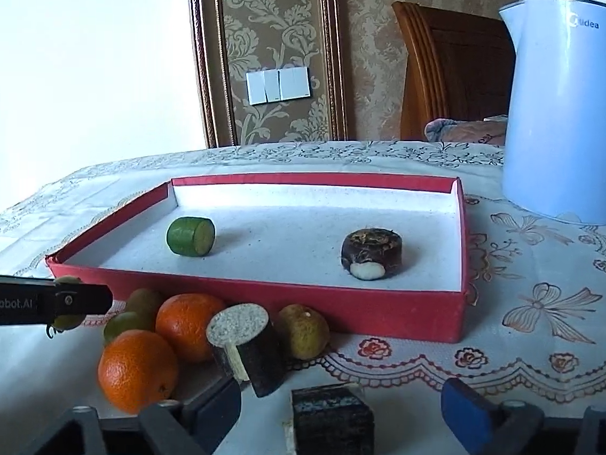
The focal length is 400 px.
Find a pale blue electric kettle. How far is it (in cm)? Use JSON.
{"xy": [573, 156], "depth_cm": 32.2}
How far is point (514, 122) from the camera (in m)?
0.366
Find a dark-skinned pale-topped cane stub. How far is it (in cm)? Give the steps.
Pixel: (371, 253)
Edge pixels: (341, 254), (401, 254)
Size in pixels = 401 - 341 = 60 px
Physical size ≈ 4.1 cm
Depth = focal length × physical size / size in pixels = 400 × 4.1 / 60 = 27.3 cm
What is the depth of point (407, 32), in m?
1.063
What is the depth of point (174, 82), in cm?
86.9
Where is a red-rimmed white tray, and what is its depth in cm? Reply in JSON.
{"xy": [282, 226], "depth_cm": 35.8}
